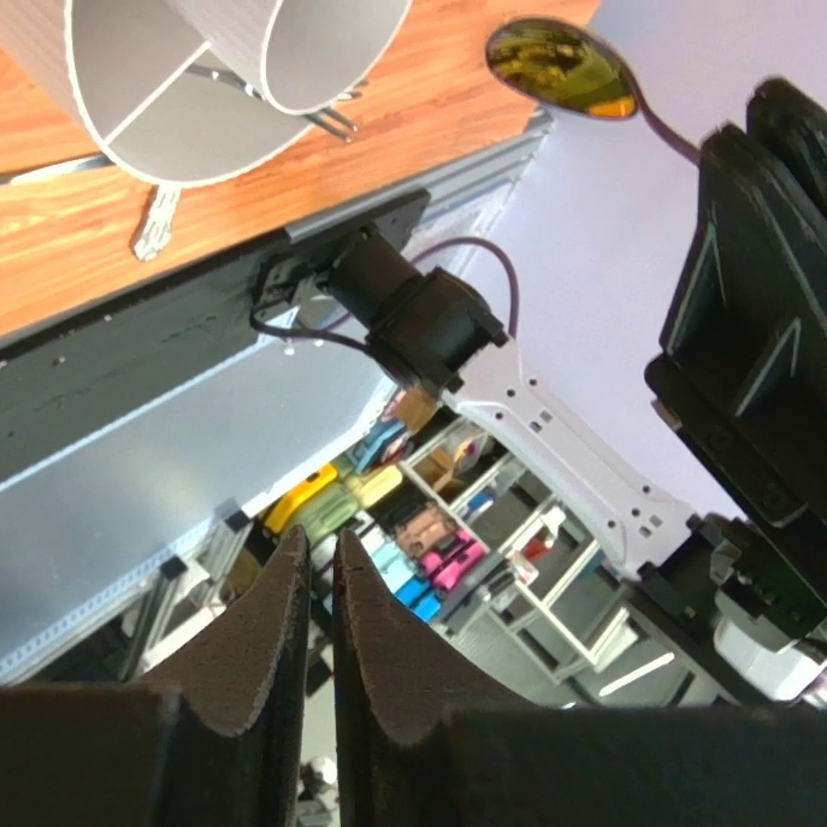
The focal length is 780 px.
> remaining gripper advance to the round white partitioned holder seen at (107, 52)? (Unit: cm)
14.2
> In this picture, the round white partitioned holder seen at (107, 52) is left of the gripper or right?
left
